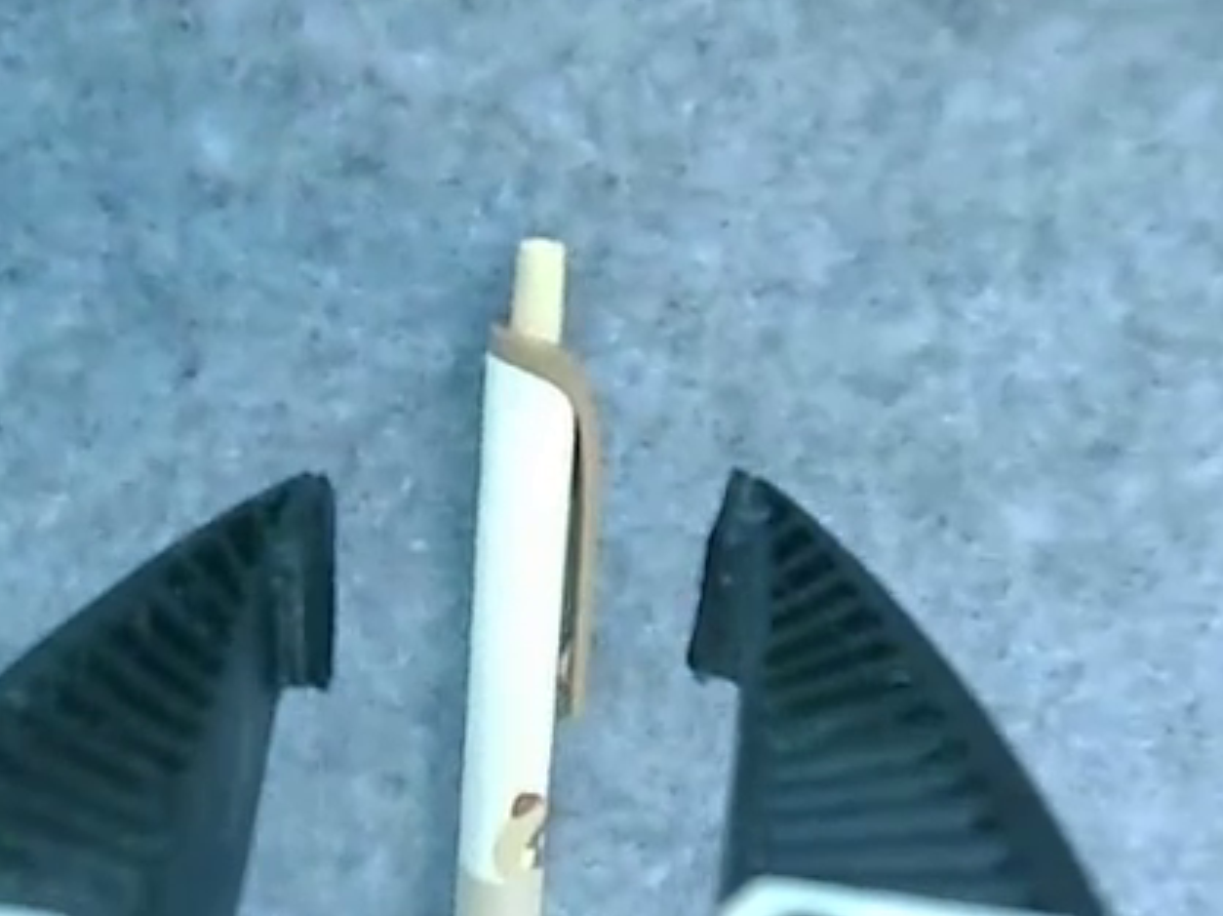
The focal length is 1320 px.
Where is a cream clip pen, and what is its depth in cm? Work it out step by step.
Pixel: (522, 692)
Endpoints: (471, 601), (588, 607)
Span in the image = sqrt((588 - 471)^2 + (607 - 601)^2) = 117 px
True span ≈ 1.4 cm
Distance = focal length * true span / span in the image = 1320 * 1.4 / 117 = 15.8 cm
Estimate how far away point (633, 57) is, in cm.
14.9
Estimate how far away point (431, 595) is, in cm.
16.2
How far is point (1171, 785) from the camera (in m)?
0.162
